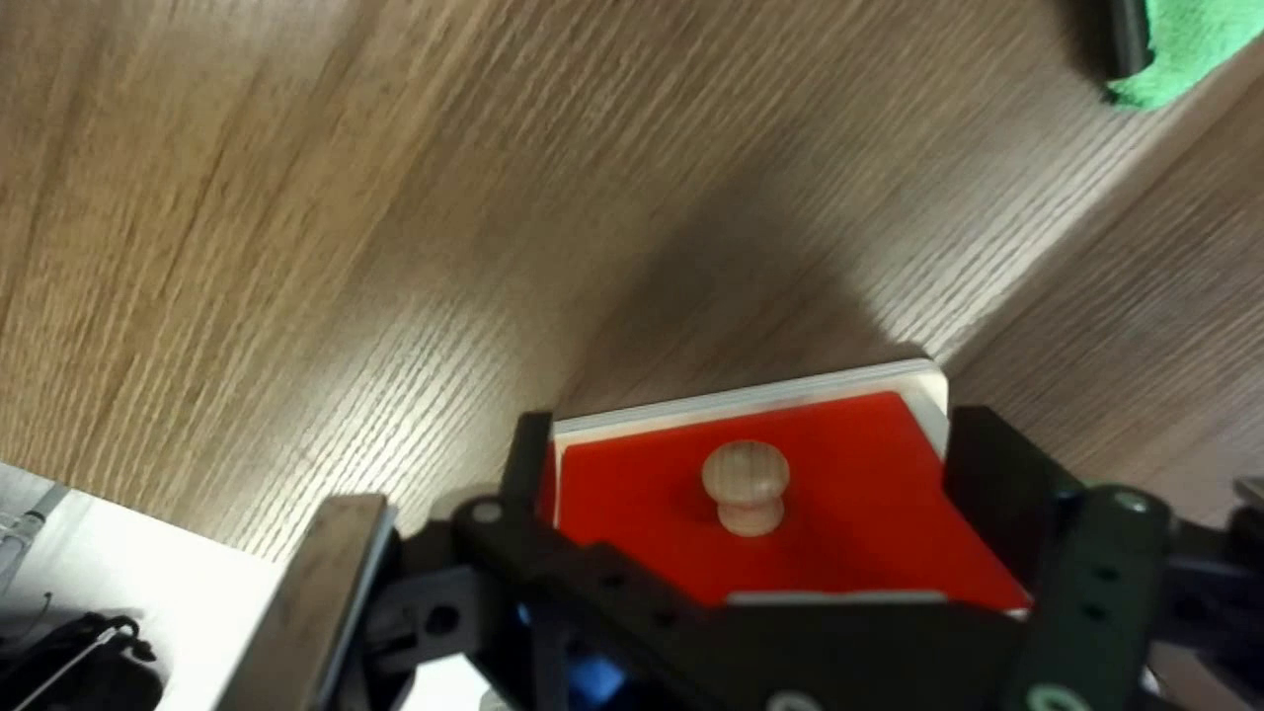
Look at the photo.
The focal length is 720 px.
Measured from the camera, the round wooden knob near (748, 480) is 20.2 centimetres away.
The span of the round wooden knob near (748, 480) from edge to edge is 2.3 centimetres.
